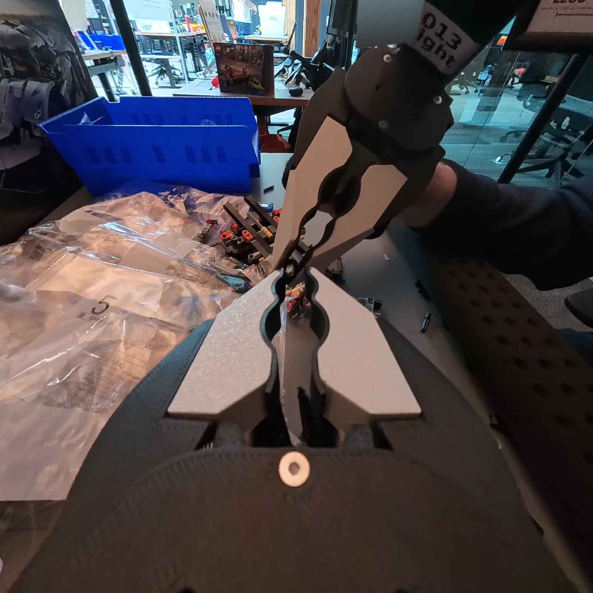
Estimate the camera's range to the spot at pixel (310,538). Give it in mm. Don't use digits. forty-one millimetres
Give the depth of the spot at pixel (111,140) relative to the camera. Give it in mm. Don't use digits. three hundred fifty-five millimetres
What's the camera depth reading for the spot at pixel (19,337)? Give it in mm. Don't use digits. one hundred eighty-three millimetres
